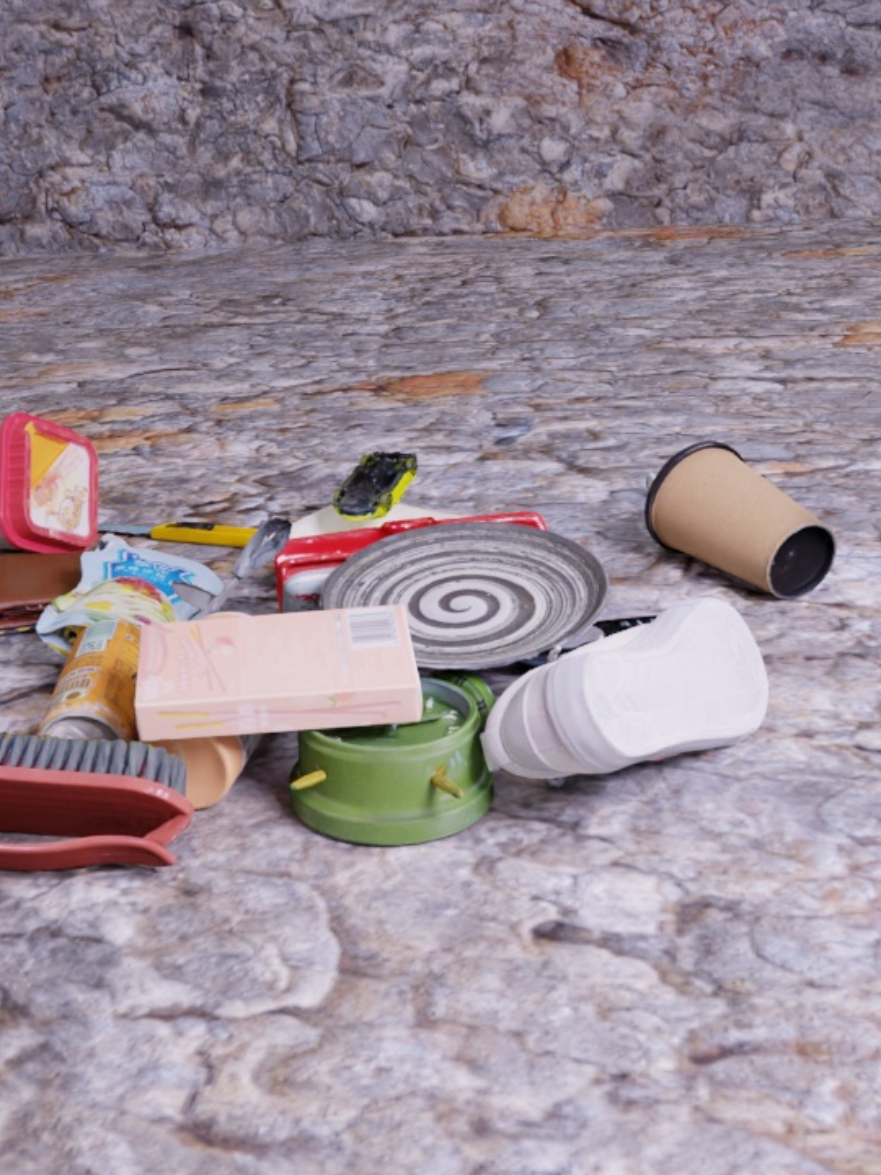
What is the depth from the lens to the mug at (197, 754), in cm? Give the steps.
Opposite edges: (140, 635), (261, 737)
Actual span across the line of sight ~ 9.6 cm
Span in the image = sqrt((261 - 140)**2 + (737 - 635)**2) = 158 px
Focal length ~ 1500 px
Distance = focal length * actual span / span in the image = 1500 * 9.6 / 158 = 91.1 cm
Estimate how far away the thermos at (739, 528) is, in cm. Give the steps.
Opposite edges: (661, 468), (811, 590)
Actual span across the line of sight ~ 14.5 cm
Span in the image = sqrt((811 - 661)**2 + (590 - 468)**2) = 193 px
Distance = focal length * actual span / span in the image = 1500 * 14.5 / 193 = 112.7 cm
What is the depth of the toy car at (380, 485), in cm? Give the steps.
Opposite edges: (401, 452), (352, 518)
Actual span across the line of sight ~ 6.8 cm
Span in the image = sqrt((401 - 352)**2 + (518 - 452)**2) = 82 px
Distance = focal length * actual span / span in the image = 1500 * 6.8 / 82 = 124.4 cm
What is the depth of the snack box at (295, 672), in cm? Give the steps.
Opposite edges: (135, 690), (418, 670)
Actual span across the line of sight ~ 16.1 cm
Span in the image = sqrt((418 - 135)**2 + (690 - 670)**2) = 284 px
Distance = focal length * actual span / span in the image = 1500 * 16.1 / 284 = 85.0 cm
